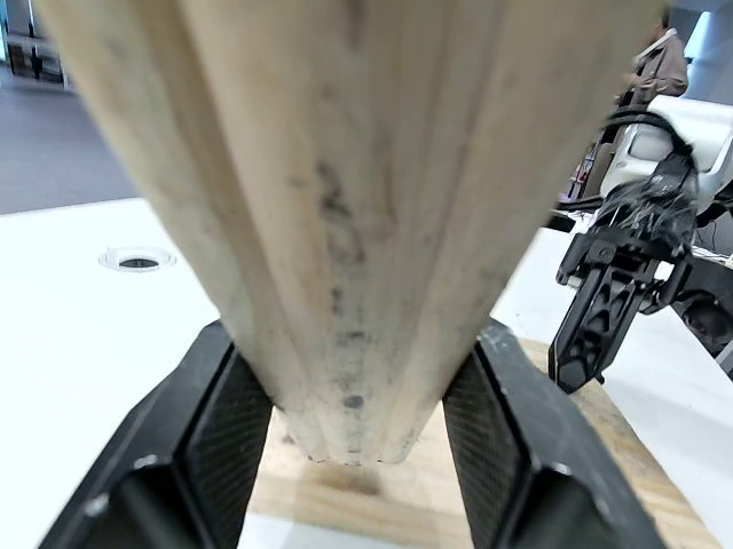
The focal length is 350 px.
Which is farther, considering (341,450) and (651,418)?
(651,418)

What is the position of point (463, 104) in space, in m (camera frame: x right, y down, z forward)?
(0.009, -0.017, 0.032)

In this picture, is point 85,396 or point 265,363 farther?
point 85,396

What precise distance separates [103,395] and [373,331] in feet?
0.670

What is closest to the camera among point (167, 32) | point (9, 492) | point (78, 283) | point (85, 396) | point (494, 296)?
point (167, 32)

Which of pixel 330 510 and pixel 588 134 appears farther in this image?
pixel 330 510

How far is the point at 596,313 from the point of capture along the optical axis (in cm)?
21.7

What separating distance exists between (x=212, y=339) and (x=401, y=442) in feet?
0.196

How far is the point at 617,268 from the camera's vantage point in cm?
21.2

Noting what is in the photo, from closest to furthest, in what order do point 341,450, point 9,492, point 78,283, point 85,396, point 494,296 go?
point 494,296, point 341,450, point 9,492, point 85,396, point 78,283

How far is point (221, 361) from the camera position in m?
0.062

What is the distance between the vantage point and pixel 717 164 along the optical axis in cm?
21.2

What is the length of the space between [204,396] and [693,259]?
27.8cm

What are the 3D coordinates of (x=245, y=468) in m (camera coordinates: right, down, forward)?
(-0.023, 0.034, 0.067)

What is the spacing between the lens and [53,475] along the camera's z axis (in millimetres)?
149

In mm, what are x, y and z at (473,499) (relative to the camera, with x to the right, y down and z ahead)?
(20, 39, 66)

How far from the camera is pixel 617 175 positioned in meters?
0.242

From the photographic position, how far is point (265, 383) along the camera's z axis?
7.1cm

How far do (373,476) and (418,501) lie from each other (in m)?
0.022

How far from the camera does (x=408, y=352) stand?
0.061 meters

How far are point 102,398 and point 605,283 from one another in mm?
299

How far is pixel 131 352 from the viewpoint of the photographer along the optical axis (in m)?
0.223

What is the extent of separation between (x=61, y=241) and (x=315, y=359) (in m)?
0.374
